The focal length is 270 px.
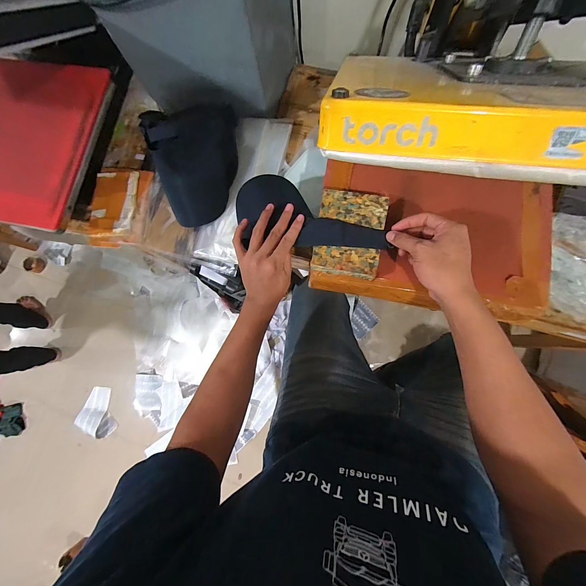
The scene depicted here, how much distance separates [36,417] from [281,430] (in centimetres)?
155.2

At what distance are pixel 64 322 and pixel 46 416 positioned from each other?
469 mm

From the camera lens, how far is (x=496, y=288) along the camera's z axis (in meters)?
0.42

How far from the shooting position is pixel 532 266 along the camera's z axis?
0.43 m

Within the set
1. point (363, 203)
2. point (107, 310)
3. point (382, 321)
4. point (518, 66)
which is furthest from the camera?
point (107, 310)

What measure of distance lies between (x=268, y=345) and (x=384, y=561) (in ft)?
3.40

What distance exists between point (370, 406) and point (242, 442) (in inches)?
37.62

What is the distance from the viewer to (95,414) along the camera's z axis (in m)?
1.29

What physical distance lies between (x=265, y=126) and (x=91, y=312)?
1.35 metres

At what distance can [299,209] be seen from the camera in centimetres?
46.0

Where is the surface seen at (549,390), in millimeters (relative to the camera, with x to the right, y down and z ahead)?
(774, 295, 805)

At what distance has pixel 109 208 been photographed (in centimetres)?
61.8

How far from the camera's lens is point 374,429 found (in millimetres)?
449

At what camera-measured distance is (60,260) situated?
139.9cm

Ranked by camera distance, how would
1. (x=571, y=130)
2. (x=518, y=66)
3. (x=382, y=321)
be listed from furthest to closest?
1. (x=382, y=321)
2. (x=518, y=66)
3. (x=571, y=130)

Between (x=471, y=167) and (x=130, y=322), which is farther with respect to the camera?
(x=130, y=322)

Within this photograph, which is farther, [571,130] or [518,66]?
[518,66]

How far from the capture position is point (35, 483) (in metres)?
1.39

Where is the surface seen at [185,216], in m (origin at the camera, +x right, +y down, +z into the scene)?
(-0.243, -0.174, 0.603)

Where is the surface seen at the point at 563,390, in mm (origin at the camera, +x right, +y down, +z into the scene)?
(790, 284, 778)

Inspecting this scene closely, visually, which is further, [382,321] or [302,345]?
[382,321]

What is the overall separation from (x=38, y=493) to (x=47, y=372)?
0.68m

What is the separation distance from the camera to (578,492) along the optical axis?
267 mm
